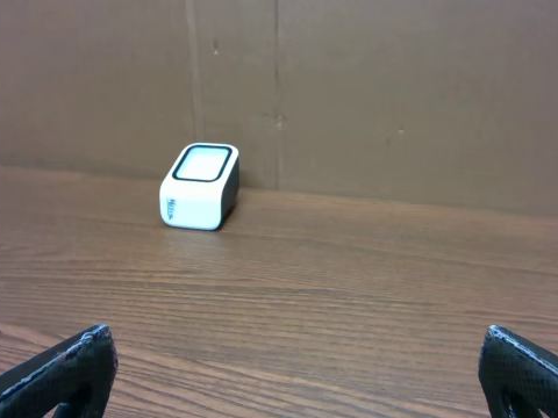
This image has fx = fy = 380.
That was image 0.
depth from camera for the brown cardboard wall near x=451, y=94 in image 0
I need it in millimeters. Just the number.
527
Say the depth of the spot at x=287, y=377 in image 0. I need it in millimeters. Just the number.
305
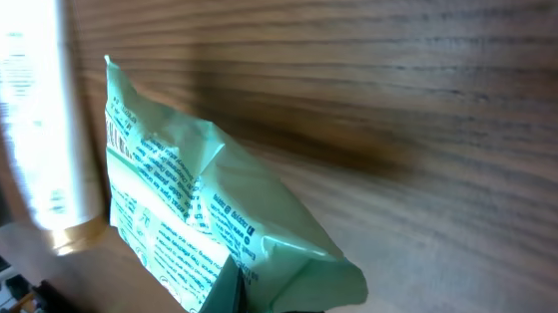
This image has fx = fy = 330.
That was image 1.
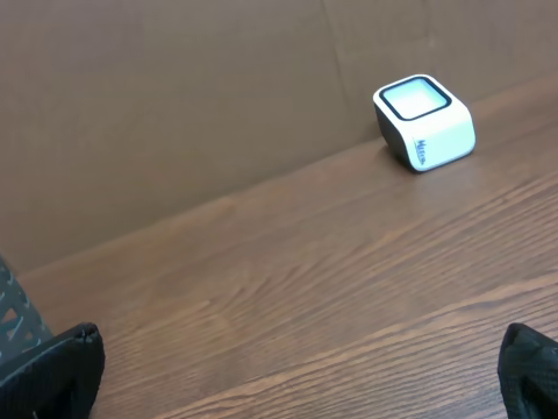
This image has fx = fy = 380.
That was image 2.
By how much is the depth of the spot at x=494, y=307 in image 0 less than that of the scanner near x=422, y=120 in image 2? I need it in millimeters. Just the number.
84
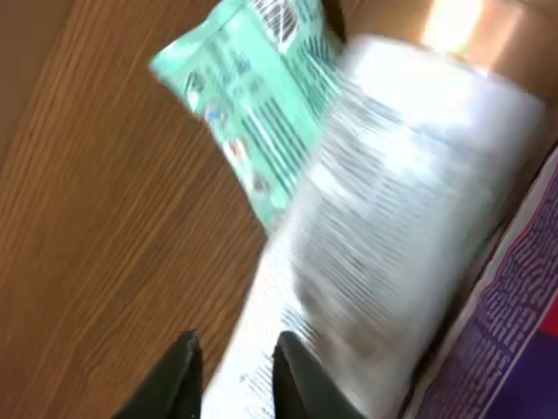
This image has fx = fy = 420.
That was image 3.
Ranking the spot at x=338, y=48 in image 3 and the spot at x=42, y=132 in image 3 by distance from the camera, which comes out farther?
spot at x=42, y=132 in image 3
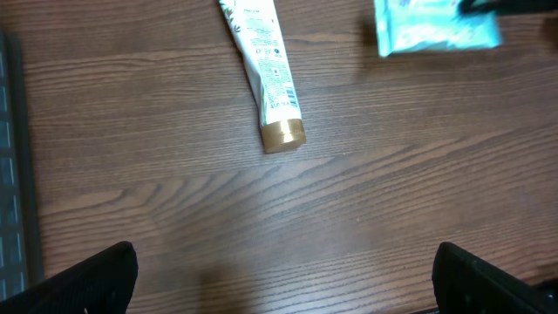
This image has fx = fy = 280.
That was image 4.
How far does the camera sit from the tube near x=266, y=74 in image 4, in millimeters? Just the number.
311
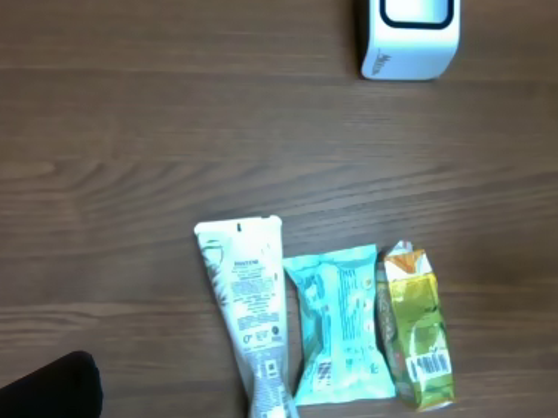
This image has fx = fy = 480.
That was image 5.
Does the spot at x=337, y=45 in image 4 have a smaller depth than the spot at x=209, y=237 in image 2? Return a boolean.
true
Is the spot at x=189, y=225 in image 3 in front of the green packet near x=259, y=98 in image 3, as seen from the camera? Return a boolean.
false
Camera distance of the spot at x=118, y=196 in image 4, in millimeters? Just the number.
325
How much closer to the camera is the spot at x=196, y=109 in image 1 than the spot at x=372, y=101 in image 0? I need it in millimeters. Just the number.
381
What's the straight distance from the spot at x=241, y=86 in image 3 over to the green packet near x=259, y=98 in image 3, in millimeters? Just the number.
10
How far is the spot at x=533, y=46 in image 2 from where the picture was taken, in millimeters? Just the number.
584
